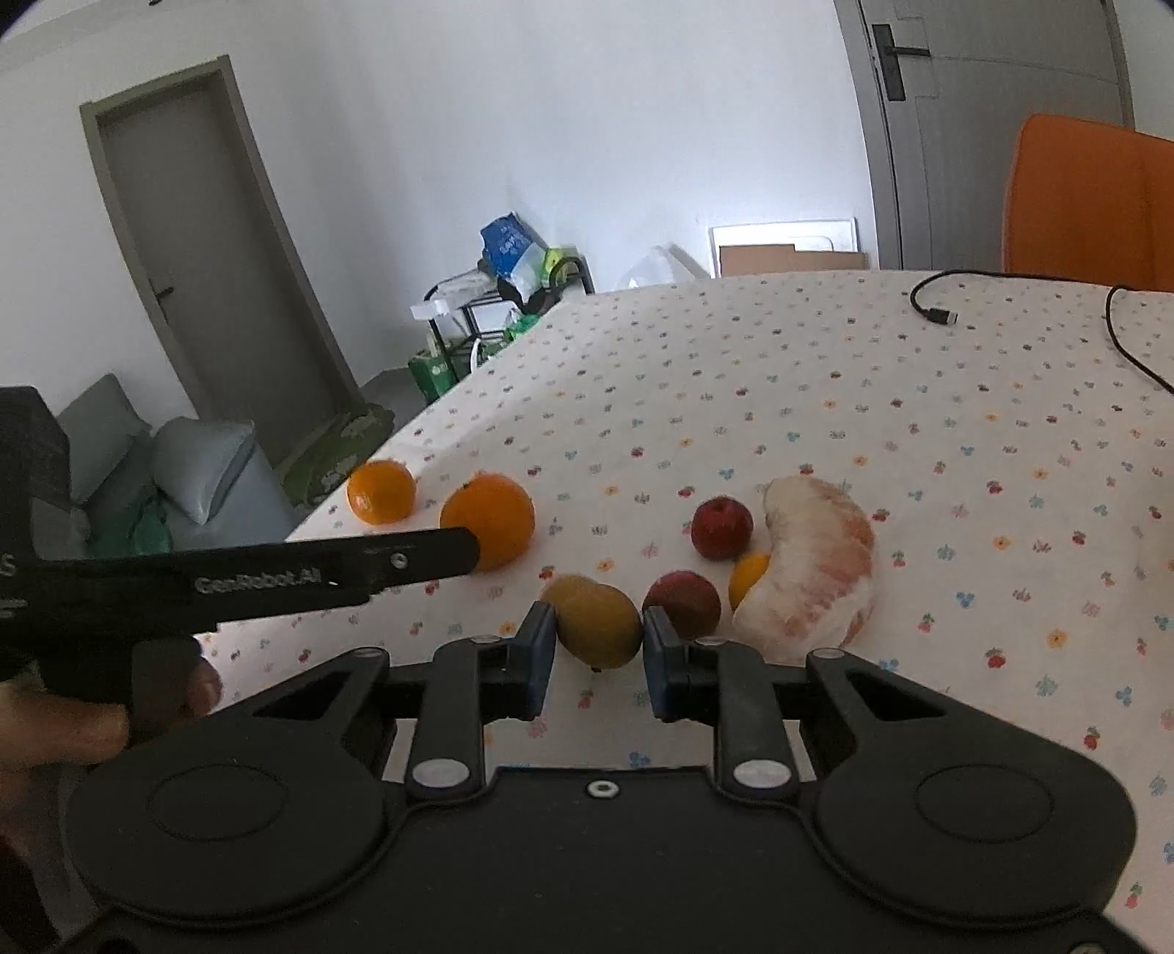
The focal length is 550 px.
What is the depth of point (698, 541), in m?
0.213
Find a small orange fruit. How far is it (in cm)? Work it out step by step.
Location: (491, 505)
Endpoints: (464, 485), (520, 554)
Apparent size = sqrt((520 - 464)**2 + (554 - 485)**2) = 89 px
Real size ~ 3.9 cm
Distance = focal length * real size / apparent size = 550 * 3.9 / 89 = 24.1 cm
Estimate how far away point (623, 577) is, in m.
0.220
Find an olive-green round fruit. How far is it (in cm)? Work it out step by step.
Location: (596, 617)
Endpoints: (596, 583), (602, 669)
Apparent size = sqrt((602 - 596)**2 + (669 - 583)**2) = 86 px
Real size ~ 2.2 cm
Distance = focal length * real size / apparent size = 550 * 2.2 / 86 = 14.1 cm
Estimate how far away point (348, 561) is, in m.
0.143
